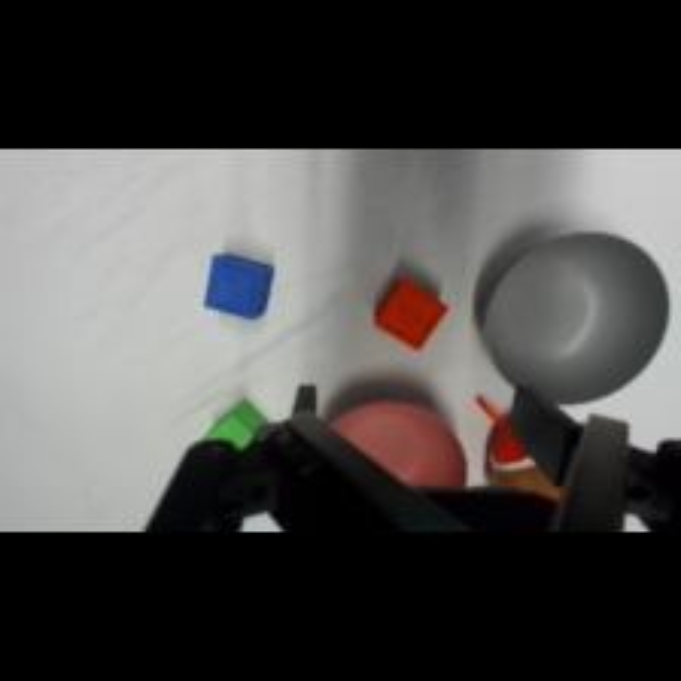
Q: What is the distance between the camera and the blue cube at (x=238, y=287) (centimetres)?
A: Close to 39 centimetres.
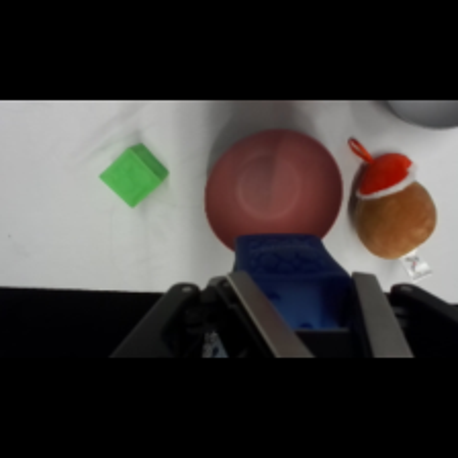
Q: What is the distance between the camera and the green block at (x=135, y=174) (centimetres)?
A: Close to 31 centimetres.
